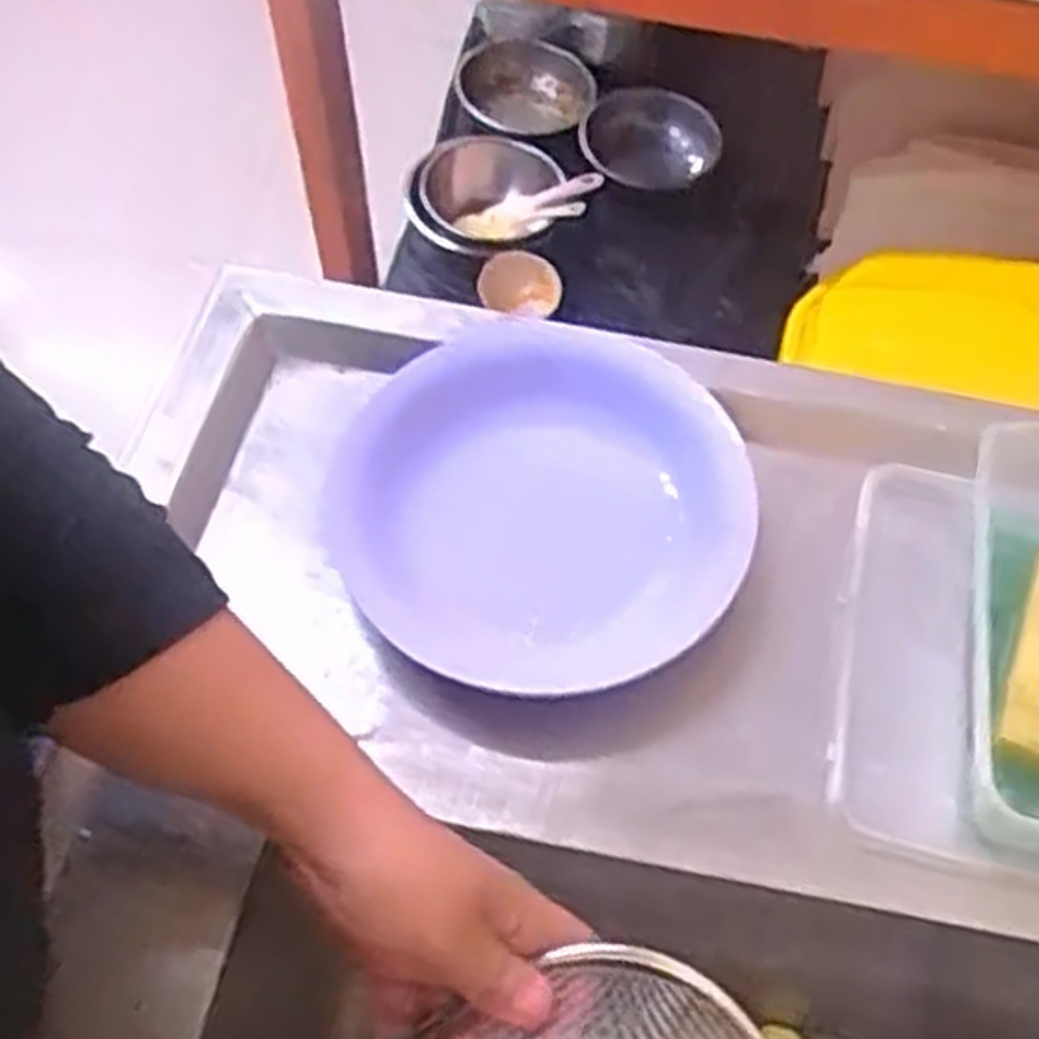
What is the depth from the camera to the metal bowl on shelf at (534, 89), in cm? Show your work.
Edges: (454, 88), (597, 88)
True span parallel to the image plane ≈ 20.2 cm
Span in pixels = 597 − 454 = 143 px
Focal length ≈ 1210 px
Depth = focal length × true span ÷ span in pixels = 1210 × 20.2 ÷ 143 = 170.9 cm
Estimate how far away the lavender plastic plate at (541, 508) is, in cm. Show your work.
Edges: (320, 511), (759, 508)
True span parallel to the image plane ≈ 21.0 cm
Span in pixels = √((759 − 320)² + (511 − 508)²) = 439 px
Depth = focal length × true span ÷ span in pixels = 1210 × 21.0 ÷ 439 = 57.9 cm
